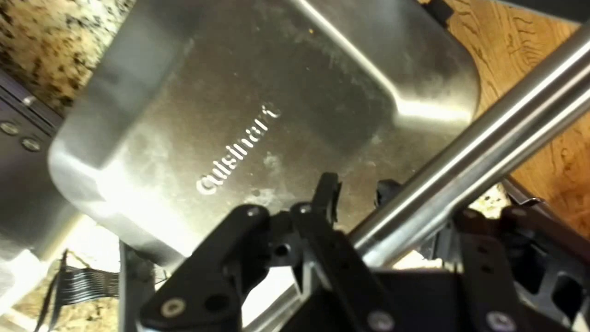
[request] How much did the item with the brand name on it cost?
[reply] The photo doesn't show what it cost, so I can't tell.
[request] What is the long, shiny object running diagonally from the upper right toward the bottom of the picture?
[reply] A round metal bar
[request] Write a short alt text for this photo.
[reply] Robot gripper above a Cuisinart kitchen appliance
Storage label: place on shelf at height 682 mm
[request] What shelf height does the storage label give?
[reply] The label gives a shelf height of 682 mm.
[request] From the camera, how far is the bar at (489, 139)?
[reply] 109 mm.
